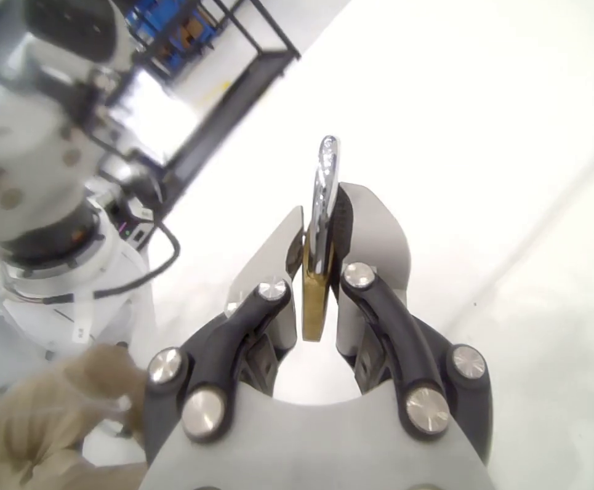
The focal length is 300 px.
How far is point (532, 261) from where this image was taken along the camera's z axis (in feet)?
0.485

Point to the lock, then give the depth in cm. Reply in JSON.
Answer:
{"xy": [313, 305], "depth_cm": 10.0}

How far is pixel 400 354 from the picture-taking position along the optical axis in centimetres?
6.8

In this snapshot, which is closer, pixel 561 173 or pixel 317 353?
pixel 561 173

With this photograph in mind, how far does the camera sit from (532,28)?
7.58 inches

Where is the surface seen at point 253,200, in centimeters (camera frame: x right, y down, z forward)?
(-5.4, -5.4, 37.1)

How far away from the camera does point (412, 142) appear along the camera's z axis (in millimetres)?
237

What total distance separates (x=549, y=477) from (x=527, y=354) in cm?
5.1

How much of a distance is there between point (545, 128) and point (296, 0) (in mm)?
3194

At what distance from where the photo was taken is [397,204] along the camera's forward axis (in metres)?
0.225

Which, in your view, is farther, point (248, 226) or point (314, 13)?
point (314, 13)

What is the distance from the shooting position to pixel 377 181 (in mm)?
248

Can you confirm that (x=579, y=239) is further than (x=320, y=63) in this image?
No

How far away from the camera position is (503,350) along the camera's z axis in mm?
145

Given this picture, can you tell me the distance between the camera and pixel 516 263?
0.502 ft

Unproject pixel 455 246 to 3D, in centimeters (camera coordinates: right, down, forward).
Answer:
(10.1, 0.2, 18.0)

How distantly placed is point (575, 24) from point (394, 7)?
240 mm

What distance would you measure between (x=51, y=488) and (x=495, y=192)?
2.523ft
